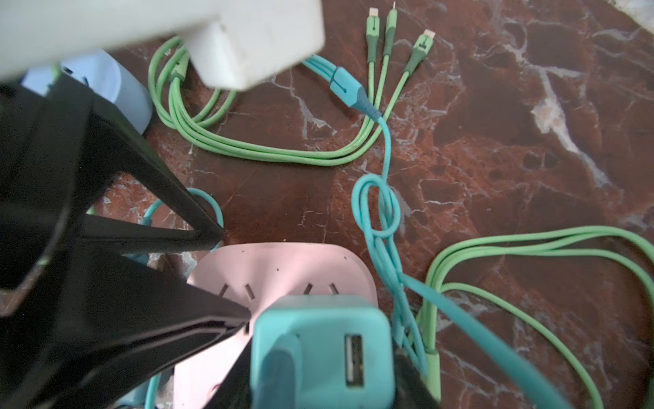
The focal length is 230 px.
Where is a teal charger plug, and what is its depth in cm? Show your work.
Location: (321, 338)
Endpoints: (251, 351), (392, 351)
Size in pixels = 392 − 251 = 141 px
Physical size ≈ 3.9 cm
Depth = focal length × physical size / size in pixels = 230 × 3.9 / 141 = 6.4 cm
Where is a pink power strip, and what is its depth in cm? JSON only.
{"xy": [255, 273], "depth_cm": 11.5}
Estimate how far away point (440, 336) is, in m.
0.136
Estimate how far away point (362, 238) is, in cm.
14.7
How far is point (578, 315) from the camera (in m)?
0.136
